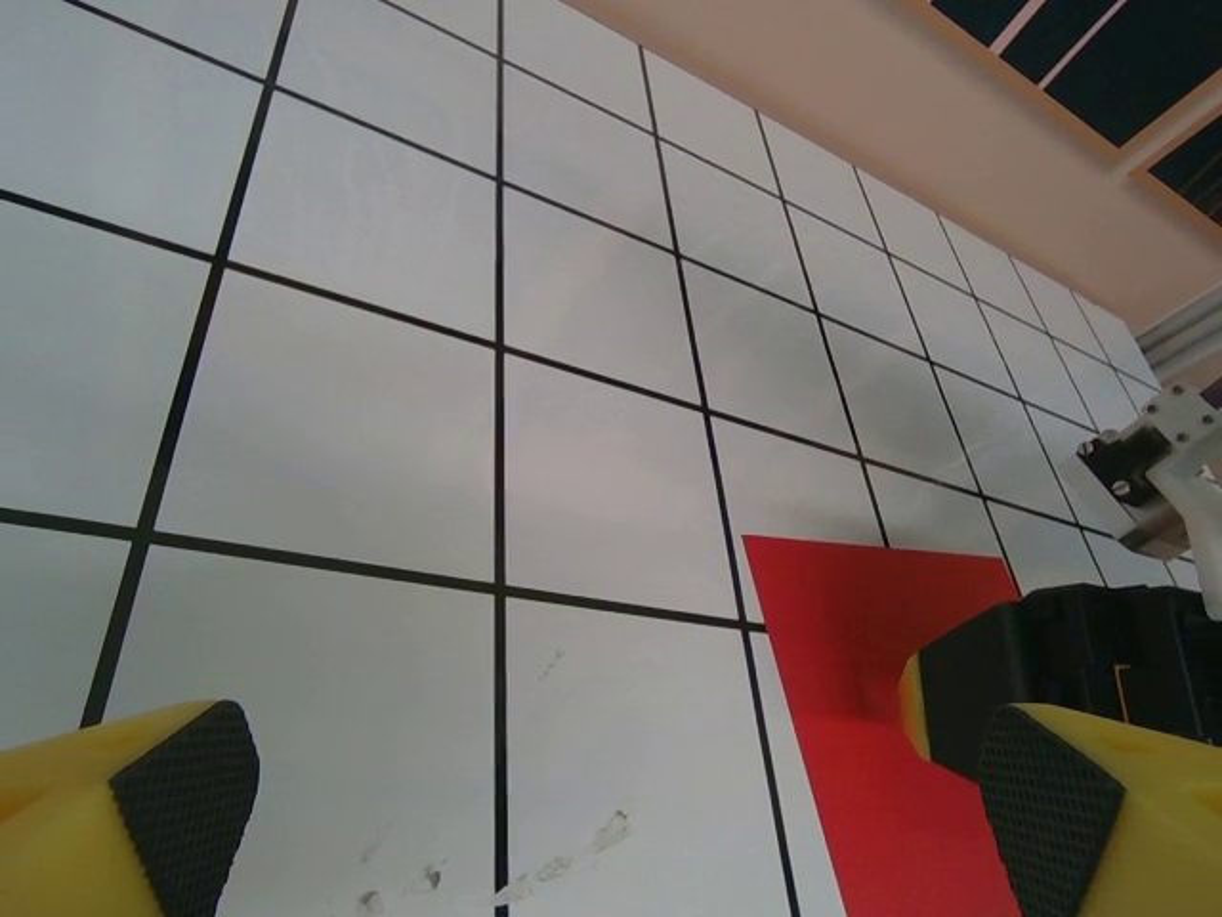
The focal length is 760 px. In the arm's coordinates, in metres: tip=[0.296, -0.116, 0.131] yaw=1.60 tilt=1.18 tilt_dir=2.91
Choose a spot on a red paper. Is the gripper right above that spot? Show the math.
Red paper: at (850, 610)
Where the gripper would land: (345, 872)
Offset right in the picture ≈ 0.190 m
Offset up in the picture ≈ 0.114 m
Picture right, in the arm's axes = (cos(yaw), sin(yaw)) = (cos(1.60), sin(1.60)) = (-0.029, 1.000)
Picture up, in the arm's axes = (-sin(yaw), cos(yaw)) = (-1.000, -0.029)
Move = offset right * picture right + offset up * picture up = 0.190 * (-0.029, 1.000) + 0.114 * (-1.000, -0.029) = (-0.120, 0.187) m
Target = tip + move = (0.296, -0.116) + (-0.120, 0.187) = (0.176, 0.071) m
Length of the move = sqrt((-0.120)^2 + 0.187^2) = 0.222 m
Lined up (within 0.02 m)? 0.222 >= 0.02, so no
